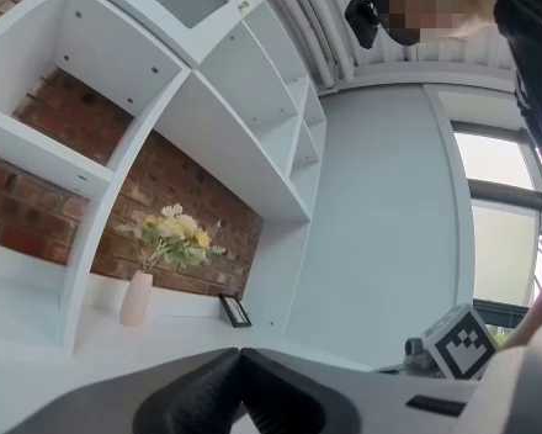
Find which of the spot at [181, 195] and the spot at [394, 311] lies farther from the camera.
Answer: the spot at [394, 311]
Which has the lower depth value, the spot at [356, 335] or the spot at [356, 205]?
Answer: the spot at [356, 335]
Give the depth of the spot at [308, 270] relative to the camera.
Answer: 99.6 cm
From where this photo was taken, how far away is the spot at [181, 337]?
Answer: 33.8 cm
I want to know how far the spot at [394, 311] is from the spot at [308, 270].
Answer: 48.0 cm
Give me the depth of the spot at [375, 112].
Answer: 131.6 cm
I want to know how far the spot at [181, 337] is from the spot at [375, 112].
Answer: 177.1 cm
